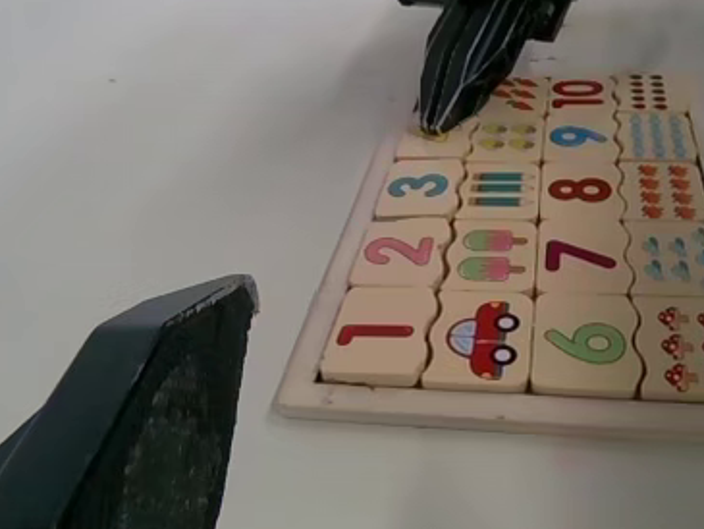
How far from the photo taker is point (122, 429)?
0.221 feet

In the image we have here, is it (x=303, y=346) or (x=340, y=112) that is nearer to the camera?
(x=303, y=346)

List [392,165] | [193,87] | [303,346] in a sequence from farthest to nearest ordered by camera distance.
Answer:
[193,87]
[392,165]
[303,346]

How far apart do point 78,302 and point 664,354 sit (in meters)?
0.185

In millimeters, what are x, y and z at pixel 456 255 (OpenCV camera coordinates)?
(33, -3, 238)

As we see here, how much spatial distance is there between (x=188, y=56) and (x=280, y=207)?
167mm

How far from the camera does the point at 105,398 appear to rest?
0.227 feet

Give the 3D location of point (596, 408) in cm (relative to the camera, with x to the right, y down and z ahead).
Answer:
(6.2, 3.6, 18.7)

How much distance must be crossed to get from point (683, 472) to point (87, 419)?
15.1 cm

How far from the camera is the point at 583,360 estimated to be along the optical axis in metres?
0.196

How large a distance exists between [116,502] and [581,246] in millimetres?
192

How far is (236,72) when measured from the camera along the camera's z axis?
0.387m

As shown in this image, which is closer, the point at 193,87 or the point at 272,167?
the point at 272,167

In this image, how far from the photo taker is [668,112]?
0.288 m

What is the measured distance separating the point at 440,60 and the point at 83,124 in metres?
0.172

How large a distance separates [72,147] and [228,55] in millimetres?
102

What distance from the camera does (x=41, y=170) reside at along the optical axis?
33.6cm

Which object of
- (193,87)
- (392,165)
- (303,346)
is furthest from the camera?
(193,87)

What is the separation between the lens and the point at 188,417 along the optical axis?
3.21 inches

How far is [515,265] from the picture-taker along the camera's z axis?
0.230 metres

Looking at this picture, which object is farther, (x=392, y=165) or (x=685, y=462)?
(x=392, y=165)

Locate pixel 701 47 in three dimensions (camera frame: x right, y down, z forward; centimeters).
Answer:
(16.7, -10.4, 33.7)

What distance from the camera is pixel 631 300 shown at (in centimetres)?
21.0
